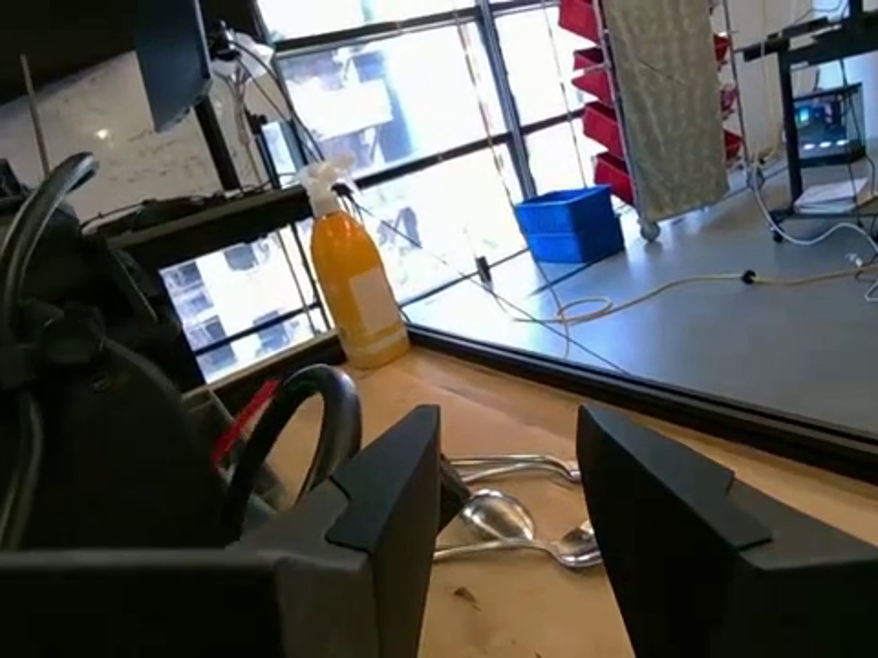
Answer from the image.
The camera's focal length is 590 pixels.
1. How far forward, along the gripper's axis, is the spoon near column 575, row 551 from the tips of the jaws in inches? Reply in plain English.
Looking down the gripper's axis, the fingertips are behind the spoon near column 575, row 551 by 7.2 in.
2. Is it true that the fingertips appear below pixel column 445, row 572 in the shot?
No.
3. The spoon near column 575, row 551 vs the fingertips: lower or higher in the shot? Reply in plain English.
In the shot, the spoon near column 575, row 551 appears lower than the fingertips.
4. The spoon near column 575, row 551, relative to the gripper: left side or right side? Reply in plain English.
To center on the spoon near column 575, row 551, the arm must translate right.
